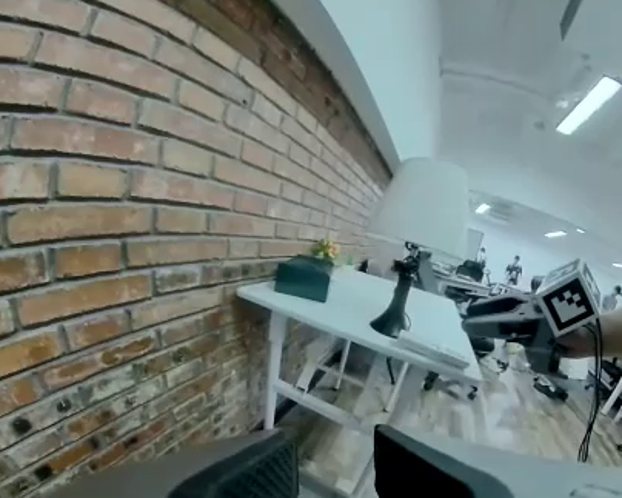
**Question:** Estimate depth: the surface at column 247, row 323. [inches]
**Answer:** about 26.7in

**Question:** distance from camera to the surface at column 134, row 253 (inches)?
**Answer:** about 14.9in

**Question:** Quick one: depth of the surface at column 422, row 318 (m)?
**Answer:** about 0.628m

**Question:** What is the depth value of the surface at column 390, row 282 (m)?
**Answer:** about 1.102m

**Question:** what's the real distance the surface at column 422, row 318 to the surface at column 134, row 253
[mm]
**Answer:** about 723mm

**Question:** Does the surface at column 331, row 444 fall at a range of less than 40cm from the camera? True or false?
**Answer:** false

